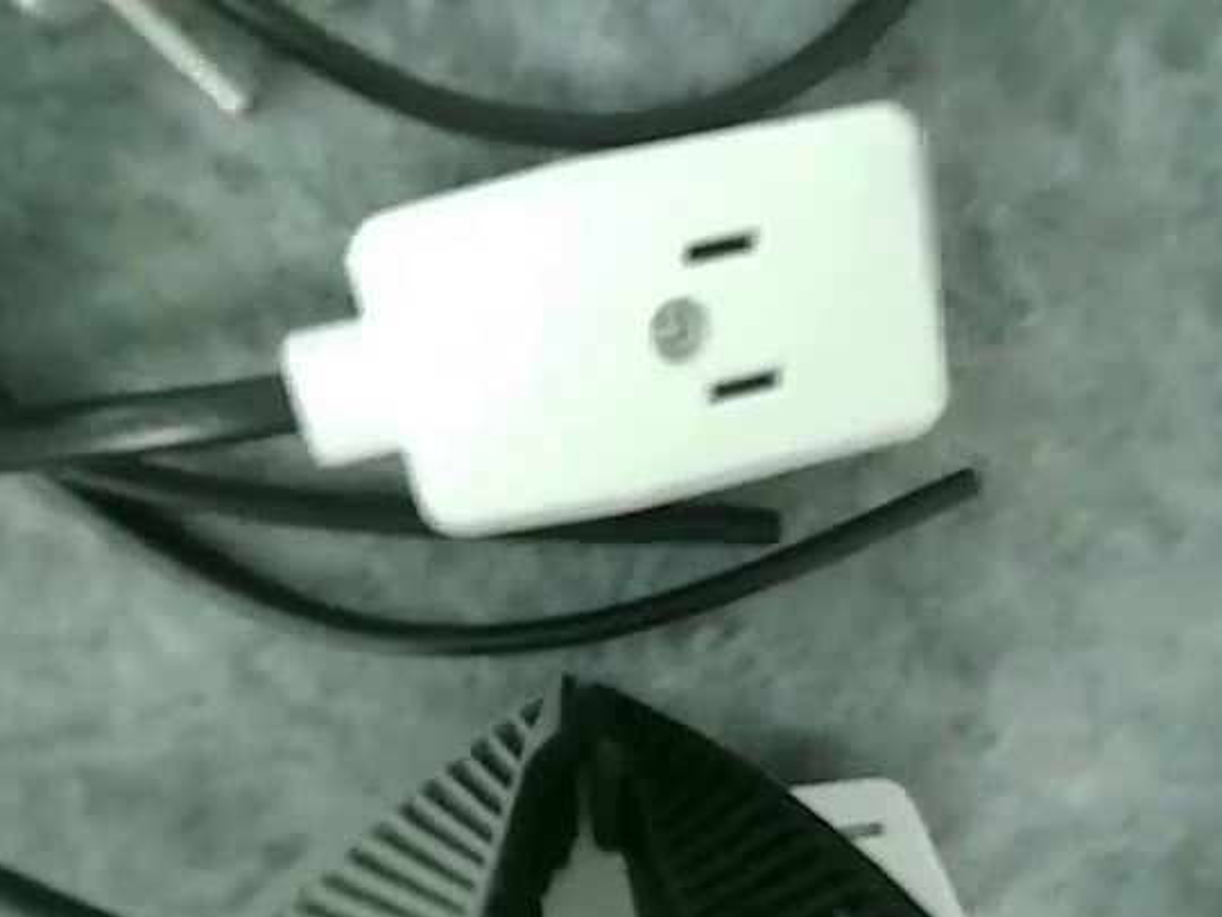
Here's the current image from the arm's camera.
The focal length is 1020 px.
the white outlet socket_width ... 1 in
camera depth of the white outlet socket ... 3 in
